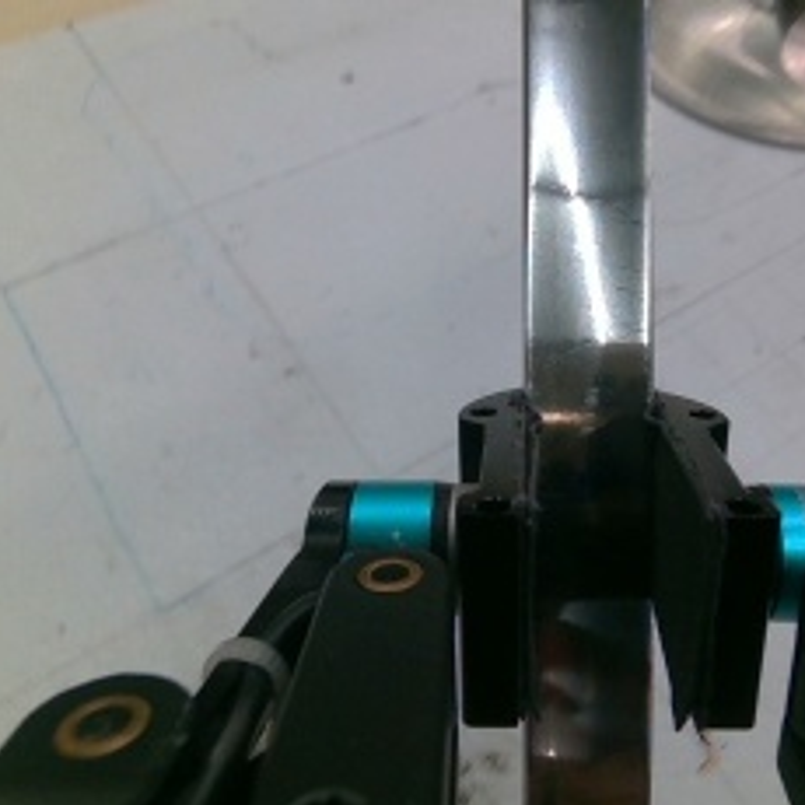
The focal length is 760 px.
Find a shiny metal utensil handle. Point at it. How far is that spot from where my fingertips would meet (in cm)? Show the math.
Where the fingertips would meet: pixel (579, 470), depth ≈ 11.4 cm
Shiny metal utensil handle: pixel (589, 302), depth ≈ 8.6 cm
Ahead = object depth - fingertip depth = 8.6 - 11.4 = -2.8 cm
Right of the fingertips ≈ -0.1 cm
Down from the fingertips ≈ -2.1 cm
Total distance = √(ahead² + right² + down²) = √((-2.8)² + (-0.1)² + (-2.1)²) = 3.5 cm
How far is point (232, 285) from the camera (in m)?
0.24
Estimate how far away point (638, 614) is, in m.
0.09
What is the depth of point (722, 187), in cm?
27.8
